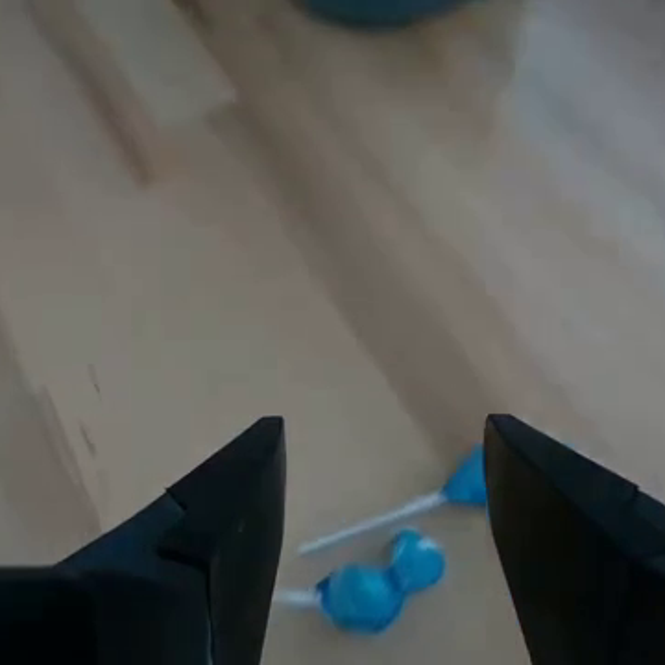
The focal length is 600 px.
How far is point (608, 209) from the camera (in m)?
0.257
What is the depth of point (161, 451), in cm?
20.5
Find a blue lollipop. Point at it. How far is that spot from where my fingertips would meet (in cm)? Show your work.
Where the fingertips would meet: pixel (372, 437), depth ≈ 10.9 cm
Blue lollipop: pixel (359, 597), depth ≈ 17.2 cm
Forward = object depth − fingertip depth = 17.2 − 10.9 = 6.3 cm
Right of the fingertips ≈ 0.2 cm
Down from the fingertips ≈ 5.7 cm
Distance = √(forward² + right² + down²) = √(6.3² + 0.2² + 5.7²) = 8.5 cm
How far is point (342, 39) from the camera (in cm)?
29.9
